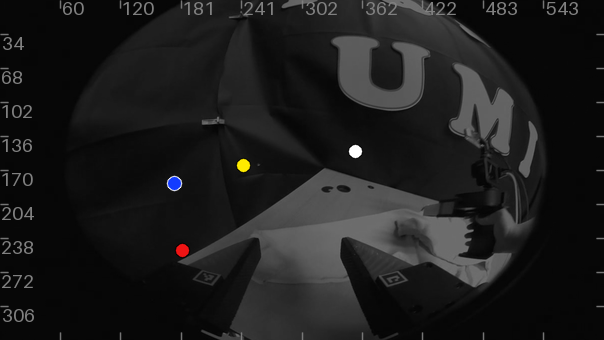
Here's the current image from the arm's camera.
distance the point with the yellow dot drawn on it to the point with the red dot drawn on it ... 528 mm
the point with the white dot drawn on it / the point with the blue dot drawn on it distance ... 700 mm
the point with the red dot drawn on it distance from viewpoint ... 465 mm
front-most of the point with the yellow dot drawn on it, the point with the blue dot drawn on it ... the point with the blue dot drawn on it
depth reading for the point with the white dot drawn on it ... 585 mm
